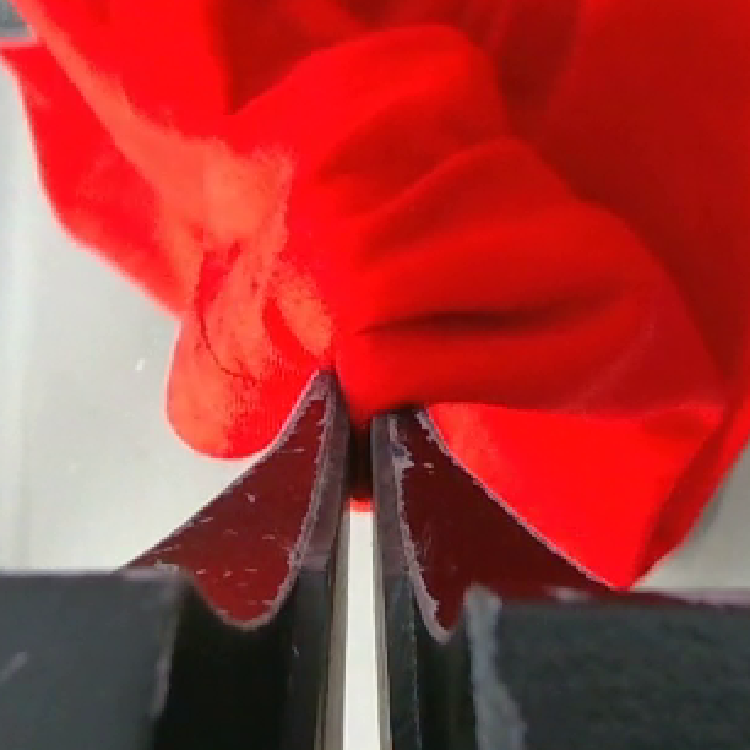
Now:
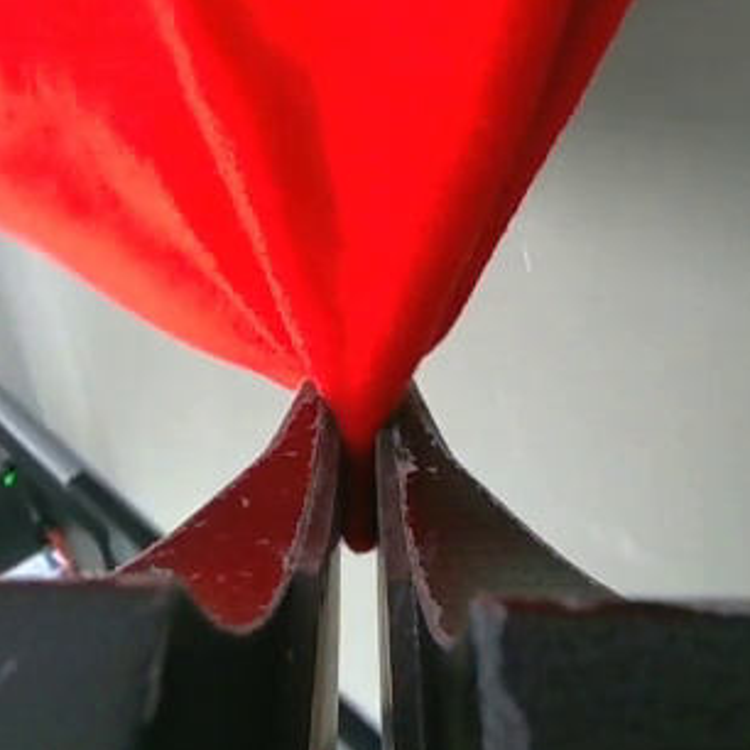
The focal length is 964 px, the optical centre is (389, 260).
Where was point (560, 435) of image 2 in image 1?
hidden
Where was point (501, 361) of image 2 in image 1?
hidden
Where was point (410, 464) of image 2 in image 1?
on the gripper
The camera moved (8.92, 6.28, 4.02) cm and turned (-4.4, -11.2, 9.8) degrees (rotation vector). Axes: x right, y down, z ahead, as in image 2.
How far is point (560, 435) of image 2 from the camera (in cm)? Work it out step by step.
Same point in image 1: hidden, so can't triangulate
Estimated depth ≈ 23.4 cm
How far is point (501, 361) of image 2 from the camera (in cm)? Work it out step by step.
Same point in image 1: hidden, so can't triangulate
Estimated depth ≈ 23.8 cm
